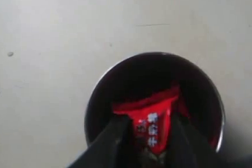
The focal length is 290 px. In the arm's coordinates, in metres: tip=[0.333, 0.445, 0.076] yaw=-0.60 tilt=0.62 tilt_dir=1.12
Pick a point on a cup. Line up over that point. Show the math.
Cup: pixel (97, 99)
Spot straight below the gripper: (149, 134)
Offset right in the image ≈ -0.029 m
Offset up in the image ≈ 0.016 m
Image right, in the arm's axes = (cos(yaw), sin(yaw)) = (cos(-0.60), sin(-0.60)) = (0.825, -0.565)
Image up, in the arm's axes = (-sin(yaw), cos(yaw)) = (0.565, 0.825)
Move = offset right × image right + offset up × image up = -0.029 × (0.825, -0.565) + 0.016 × (0.565, 0.825) = (-0.015, 0.030) m
Goal = tip + move = (0.333, 0.445) + (-0.015, 0.030) = (0.318, 0.475) m
Length of the move = √((-0.015)² + 0.030²) = 0.034 m
Lined up to begin with (within 0.02 m)? 0.034 ≥ 0.02, so no
